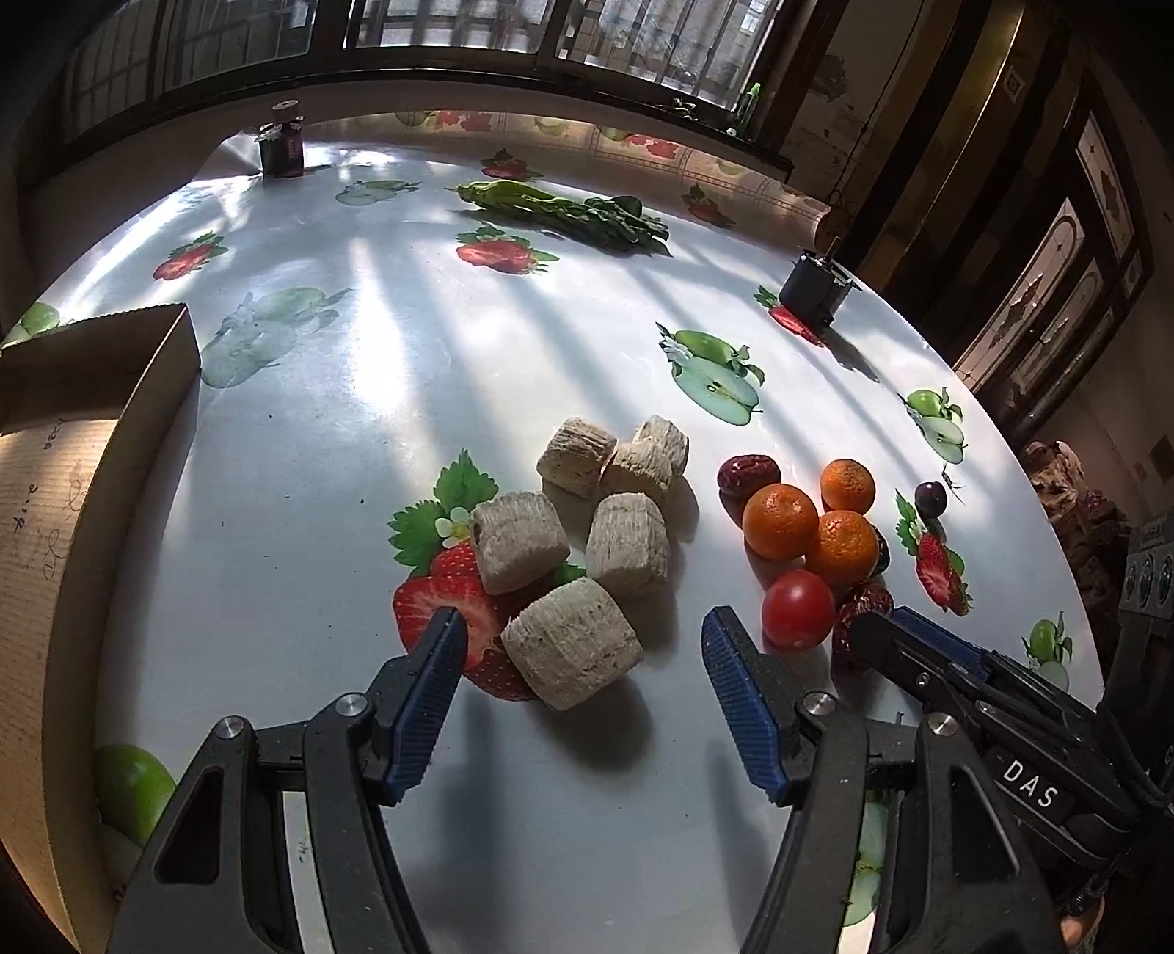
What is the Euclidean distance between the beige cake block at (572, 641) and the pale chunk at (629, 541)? The estimated distance from the pale chunk at (629, 541) to the beige cake block at (572, 641) is 42 mm.
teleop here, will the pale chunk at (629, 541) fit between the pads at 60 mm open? Yep.
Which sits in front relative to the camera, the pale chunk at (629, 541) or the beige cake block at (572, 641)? Comparing the pale chunk at (629, 541) with the beige cake block at (572, 641), the nearer to the camera is the beige cake block.
